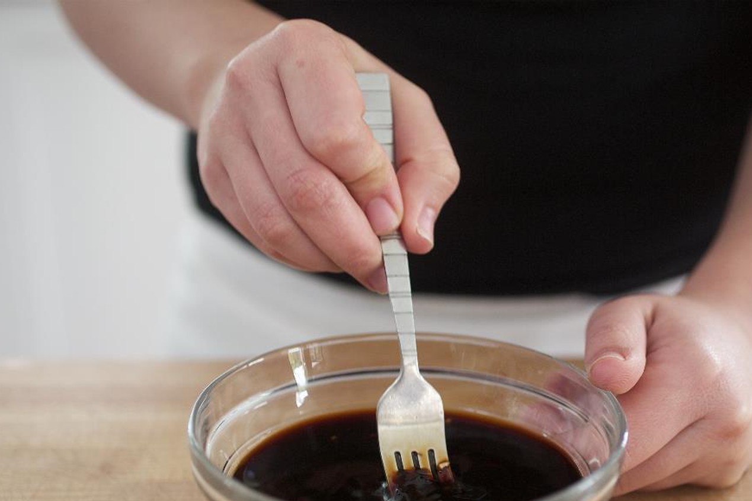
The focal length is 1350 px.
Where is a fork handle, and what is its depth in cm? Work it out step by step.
Position in the image: (394, 240)
Edge pixels: (374, 71), (409, 367)
Apparent size = sqrt((409 - 374)^2 + (367 - 71)^2) = 298 px
Actual size ≈ 11.5 cm
Distance from the camera = focal length * actual size / apparent size = 1350 * 11.5 / 298 = 52.1 cm
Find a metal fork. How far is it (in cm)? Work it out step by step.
Position in the image: (410, 389)
Edge pixels: (376, 73), (419, 469)
Apparent size = sqrt((419 - 376)^2 + (469 - 73)^2) = 398 px
Actual size ≈ 15.3 cm
Distance from the camera = focal length * actual size / apparent size = 1350 * 15.3 / 398 = 51.9 cm
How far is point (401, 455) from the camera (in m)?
0.508
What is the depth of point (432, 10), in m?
0.678
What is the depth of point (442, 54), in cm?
68.4
